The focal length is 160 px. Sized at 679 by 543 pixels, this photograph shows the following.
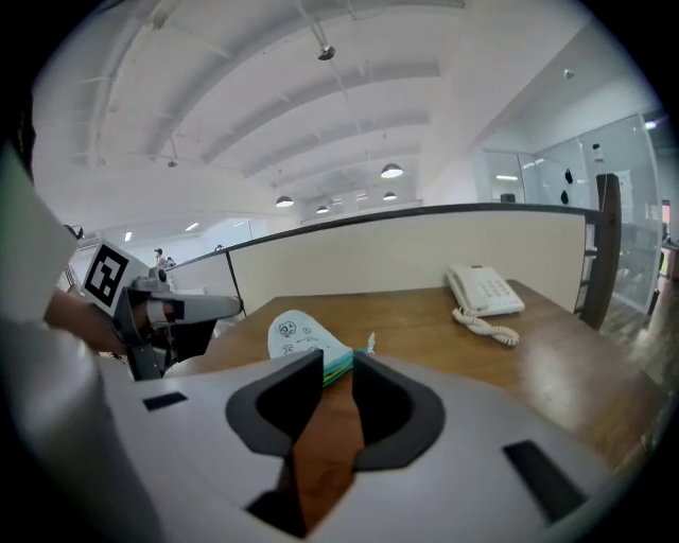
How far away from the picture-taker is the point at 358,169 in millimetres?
4719

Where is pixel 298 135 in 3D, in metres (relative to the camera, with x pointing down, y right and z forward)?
(-3.210, -0.976, 3.034)

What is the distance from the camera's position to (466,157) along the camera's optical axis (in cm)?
223.4

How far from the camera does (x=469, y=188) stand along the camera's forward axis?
7.971ft

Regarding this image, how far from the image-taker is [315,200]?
19.190ft

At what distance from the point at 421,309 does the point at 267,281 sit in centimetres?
64.6

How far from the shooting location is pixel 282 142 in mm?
3150

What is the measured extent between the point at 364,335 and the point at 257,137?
173.29 inches

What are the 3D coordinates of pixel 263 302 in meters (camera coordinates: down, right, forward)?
(0.159, -0.387, 0.758)

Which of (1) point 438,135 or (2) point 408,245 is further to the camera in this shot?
(1) point 438,135

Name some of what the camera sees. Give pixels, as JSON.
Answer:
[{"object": "pouch", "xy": [301, 337]}]

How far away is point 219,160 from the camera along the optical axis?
117.30 inches

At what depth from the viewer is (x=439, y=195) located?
358.2 cm

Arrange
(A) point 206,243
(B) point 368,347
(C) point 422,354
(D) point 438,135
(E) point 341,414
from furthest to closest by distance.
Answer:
(A) point 206,243
(D) point 438,135
(B) point 368,347
(C) point 422,354
(E) point 341,414

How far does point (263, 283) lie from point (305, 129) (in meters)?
3.977

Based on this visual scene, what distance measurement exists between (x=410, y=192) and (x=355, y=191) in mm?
1978

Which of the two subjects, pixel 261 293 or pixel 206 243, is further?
pixel 206 243

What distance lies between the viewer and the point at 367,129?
3.123 meters
